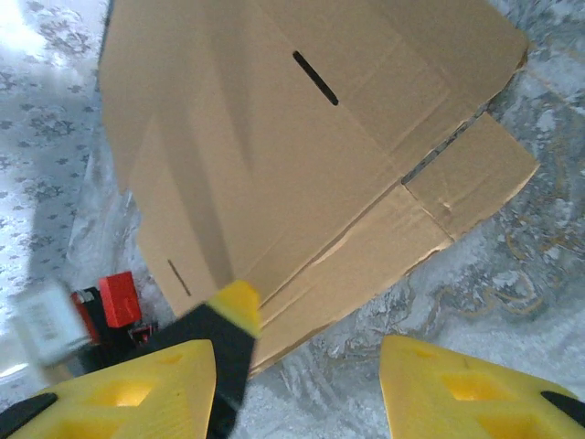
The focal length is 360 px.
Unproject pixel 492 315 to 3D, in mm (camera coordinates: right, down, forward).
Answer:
(97, 47, 174)

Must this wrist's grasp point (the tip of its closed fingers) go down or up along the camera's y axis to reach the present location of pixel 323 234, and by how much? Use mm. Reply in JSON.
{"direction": "up", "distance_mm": 27}

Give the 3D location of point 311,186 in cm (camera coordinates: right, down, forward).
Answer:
(1.0, -1.9, 20.2)

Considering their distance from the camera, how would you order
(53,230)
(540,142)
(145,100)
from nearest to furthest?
(540,142) → (145,100) → (53,230)

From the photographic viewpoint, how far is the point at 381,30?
16.6 centimetres

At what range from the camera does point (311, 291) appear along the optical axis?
22.0cm

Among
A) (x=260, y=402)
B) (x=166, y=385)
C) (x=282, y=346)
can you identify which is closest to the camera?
(x=166, y=385)

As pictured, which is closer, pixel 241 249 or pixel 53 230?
pixel 241 249

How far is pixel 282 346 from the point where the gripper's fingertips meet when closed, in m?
0.166

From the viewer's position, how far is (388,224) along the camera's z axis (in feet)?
0.578

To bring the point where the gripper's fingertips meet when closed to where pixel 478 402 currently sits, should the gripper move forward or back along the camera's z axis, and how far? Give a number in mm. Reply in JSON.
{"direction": "back", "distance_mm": 34}

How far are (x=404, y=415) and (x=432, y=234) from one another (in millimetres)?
103

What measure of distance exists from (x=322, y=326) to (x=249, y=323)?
0.167 feet

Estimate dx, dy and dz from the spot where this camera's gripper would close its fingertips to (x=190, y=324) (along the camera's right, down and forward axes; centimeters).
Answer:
(-5.4, 1.8, 8.9)

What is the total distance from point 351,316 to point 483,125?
13.7 cm

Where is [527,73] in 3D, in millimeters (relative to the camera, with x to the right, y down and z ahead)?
(99, -62, 149)

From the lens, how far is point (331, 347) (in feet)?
0.801

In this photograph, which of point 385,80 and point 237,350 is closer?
point 385,80

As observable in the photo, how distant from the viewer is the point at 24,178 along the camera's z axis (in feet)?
1.552

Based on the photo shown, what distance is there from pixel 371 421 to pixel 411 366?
0.190 meters

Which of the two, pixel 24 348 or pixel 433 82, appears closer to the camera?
pixel 433 82

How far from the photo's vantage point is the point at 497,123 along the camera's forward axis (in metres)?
0.144

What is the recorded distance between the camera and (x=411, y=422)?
0.232ft

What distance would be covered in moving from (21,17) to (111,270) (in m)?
0.293

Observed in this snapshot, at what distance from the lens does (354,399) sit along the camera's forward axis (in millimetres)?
238

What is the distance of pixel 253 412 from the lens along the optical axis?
12.39 inches

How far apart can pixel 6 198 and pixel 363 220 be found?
0.521 m
